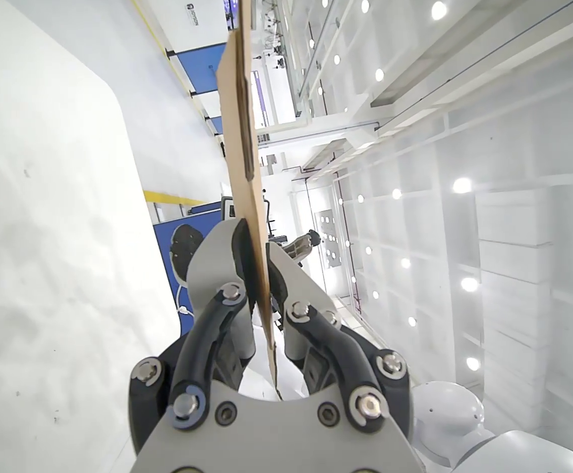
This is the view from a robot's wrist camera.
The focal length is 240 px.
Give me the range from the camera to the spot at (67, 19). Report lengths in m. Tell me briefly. The camera sees the spot at (67, 19) at a depth of 1.38 m.
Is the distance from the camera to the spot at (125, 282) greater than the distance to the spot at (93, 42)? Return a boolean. false
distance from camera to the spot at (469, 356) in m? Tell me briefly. The spot at (469, 356) appears at a camera distance of 4.31 m.
